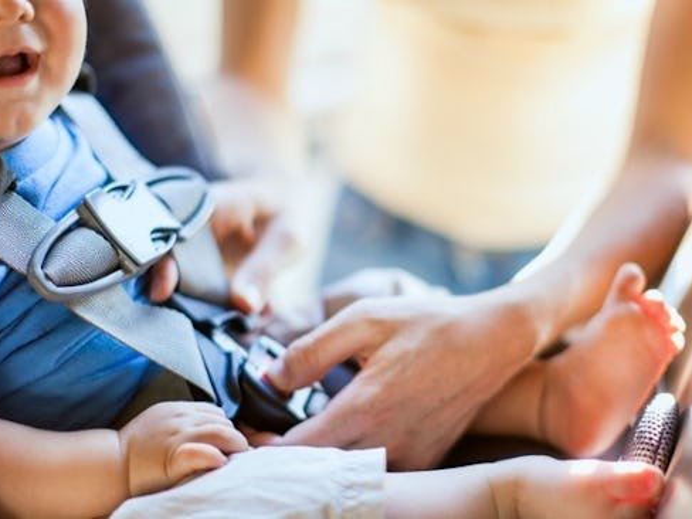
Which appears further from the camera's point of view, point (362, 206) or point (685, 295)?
point (362, 206)

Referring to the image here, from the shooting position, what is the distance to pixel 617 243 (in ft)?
3.17

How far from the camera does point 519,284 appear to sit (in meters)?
0.95

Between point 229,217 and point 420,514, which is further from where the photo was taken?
point 229,217

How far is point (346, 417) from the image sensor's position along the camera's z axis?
858 mm

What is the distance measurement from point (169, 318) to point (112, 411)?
0.08 m

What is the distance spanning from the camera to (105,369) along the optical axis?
0.84 m

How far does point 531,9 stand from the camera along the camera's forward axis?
5.39 feet

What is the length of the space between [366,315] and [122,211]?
0.21 m

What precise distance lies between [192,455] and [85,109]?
14.3 inches

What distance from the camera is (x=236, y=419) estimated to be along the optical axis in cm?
88

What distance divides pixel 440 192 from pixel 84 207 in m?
1.10

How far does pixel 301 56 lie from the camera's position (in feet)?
5.12

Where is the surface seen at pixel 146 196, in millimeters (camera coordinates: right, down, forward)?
(-159, -50, 896)

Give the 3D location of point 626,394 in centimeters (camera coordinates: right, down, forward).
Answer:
(22, 11, 89)

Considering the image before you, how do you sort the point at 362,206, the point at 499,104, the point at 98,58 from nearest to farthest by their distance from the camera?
1. the point at 98,58
2. the point at 499,104
3. the point at 362,206

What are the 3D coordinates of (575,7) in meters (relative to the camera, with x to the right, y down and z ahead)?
(0.34, -0.37, 1.64)

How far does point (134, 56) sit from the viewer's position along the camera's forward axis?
1105 millimetres

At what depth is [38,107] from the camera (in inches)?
32.0

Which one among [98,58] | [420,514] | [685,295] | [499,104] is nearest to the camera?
[420,514]

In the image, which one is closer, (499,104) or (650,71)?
(650,71)

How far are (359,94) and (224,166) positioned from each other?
74cm

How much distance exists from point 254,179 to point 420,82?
59 centimetres
